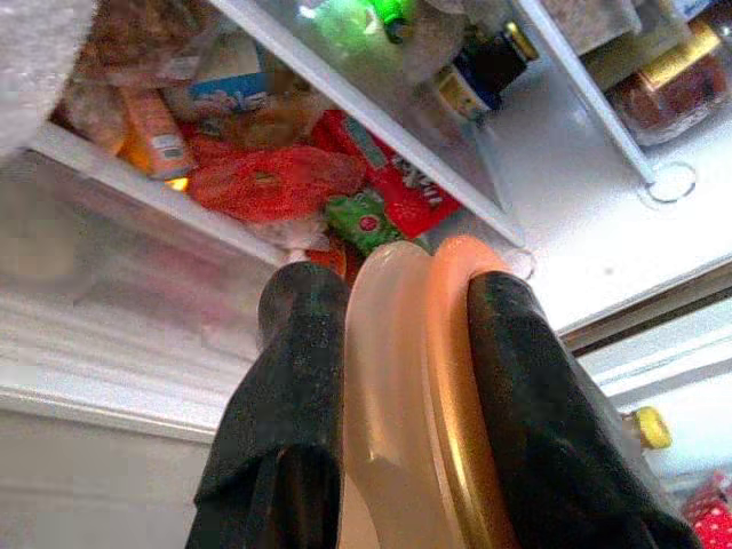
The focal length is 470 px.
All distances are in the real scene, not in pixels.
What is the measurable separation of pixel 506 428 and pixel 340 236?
52.7 centimetres

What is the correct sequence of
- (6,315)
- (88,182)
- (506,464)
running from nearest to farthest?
(506,464)
(88,182)
(6,315)

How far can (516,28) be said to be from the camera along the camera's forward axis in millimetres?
660

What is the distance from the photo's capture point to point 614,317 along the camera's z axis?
1.674ft

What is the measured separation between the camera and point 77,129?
0.430 meters

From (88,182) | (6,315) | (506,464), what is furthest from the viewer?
(6,315)

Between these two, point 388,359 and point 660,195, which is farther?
point 660,195

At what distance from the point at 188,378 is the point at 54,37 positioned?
0.584m

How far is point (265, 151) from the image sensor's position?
1.675 feet

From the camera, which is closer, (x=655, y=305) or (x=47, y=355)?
(x=655, y=305)

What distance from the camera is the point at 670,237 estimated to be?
48.4 cm

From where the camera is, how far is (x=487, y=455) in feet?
0.212

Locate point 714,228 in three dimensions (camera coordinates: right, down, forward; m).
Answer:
(0.346, -0.039, 0.460)

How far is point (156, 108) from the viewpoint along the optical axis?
45.6cm

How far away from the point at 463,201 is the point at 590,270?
6.65 inches

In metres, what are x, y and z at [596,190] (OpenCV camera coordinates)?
(0.272, -0.091, 0.550)

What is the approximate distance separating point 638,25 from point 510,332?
0.420 metres

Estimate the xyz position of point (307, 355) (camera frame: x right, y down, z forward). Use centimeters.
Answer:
(-0.9, 1.3, 7.0)

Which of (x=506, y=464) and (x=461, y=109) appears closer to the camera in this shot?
(x=506, y=464)

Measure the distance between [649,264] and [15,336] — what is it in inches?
29.88

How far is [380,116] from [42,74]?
276mm

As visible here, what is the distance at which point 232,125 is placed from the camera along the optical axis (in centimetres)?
51.9

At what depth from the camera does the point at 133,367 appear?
2.184 ft
